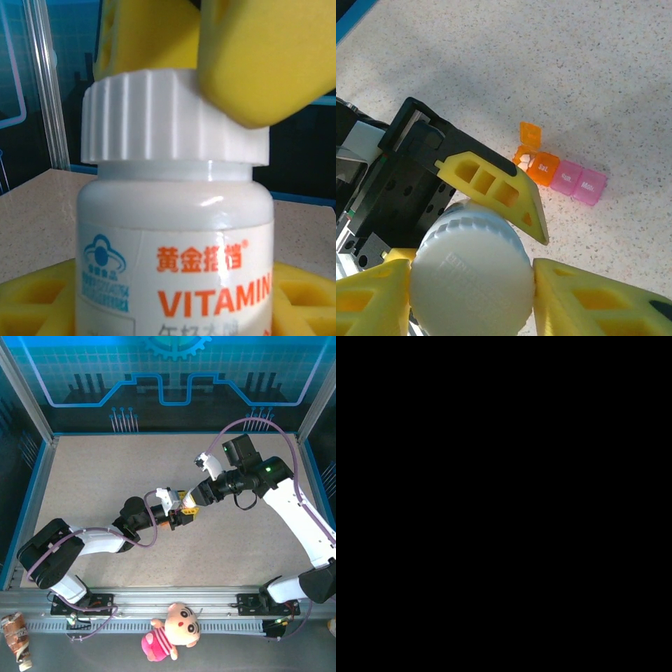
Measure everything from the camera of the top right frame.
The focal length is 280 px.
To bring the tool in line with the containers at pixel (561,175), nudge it right.
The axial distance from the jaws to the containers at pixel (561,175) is 230 mm.
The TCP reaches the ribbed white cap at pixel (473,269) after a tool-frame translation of 1 mm to the right, 8 mm up and 6 mm back.
